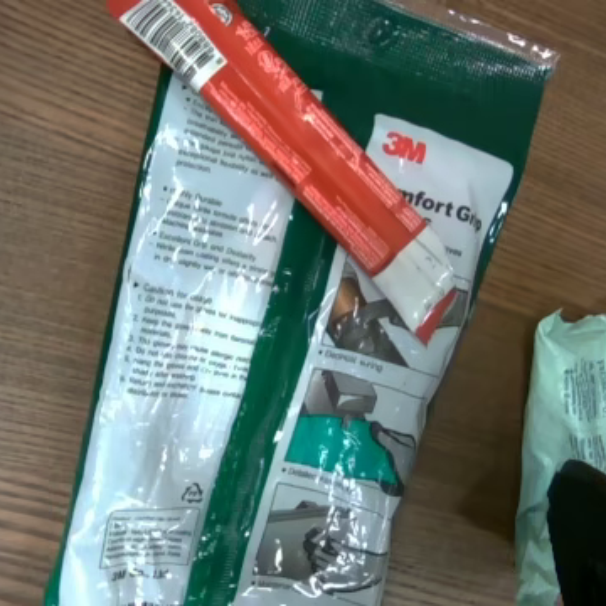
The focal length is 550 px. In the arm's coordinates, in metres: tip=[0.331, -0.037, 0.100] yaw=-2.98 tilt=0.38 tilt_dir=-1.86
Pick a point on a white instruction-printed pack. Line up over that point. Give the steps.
White instruction-printed pack: at (270, 377)
Where the gripper would land: (213, 365)
Gap right in the picture ≈ 0.020 m
Gap up in the picture ≈ -0.005 m
Picture right, in the arm's axes = (cos(yaw), sin(yaw)) = (cos(-2.98), sin(-2.98)) = (-0.987, -0.161)
Picture up, in the arm's axes = (-sin(yaw), cos(yaw)) = (0.161, -0.987)
Move = gap right * picture right + gap up * picture up = 0.020 * (-0.987, -0.161) + (-0.005) * (0.161, -0.987) = (-0.021, 0.002) m
Goal = tip + move = (0.331, -0.037) + (-0.021, 0.002) = (0.310, -0.035) m
Distance to move = sqrt((-0.021)^2 + 0.002^2) = 0.021 m
Already lined up (within 0.02 m)? 0.021 >= 0.02, so no
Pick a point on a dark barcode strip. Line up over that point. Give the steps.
Dark barcode strip: at (180, 42)
Where the gripper would land: (213, 365)
Gap right in the picture ≈ -0.011 m
Gap up in the picture ≈ 0.105 m
Picture right, in the arm's axes = (cos(yaw), sin(yaw)) = (cos(-2.98), sin(-2.98)) = (-0.987, -0.161)
Picture up, in the arm's axes = (-sin(yaw), cos(yaw)) = (0.161, -0.987)
Move = gap right * picture right + gap up * picture up = -0.011 * (-0.987, -0.161) + 0.105 * (0.161, -0.987) = (0.028, -0.102) m
Goal = tip + move = (0.331, -0.037) + (0.028, -0.102) = (0.359, -0.139) m
Distance to move = sqrt(0.028^2 + (-0.102)^2) = 0.106 m
Already lined up (within 0.02 m)? 0.106 >= 0.02, so no
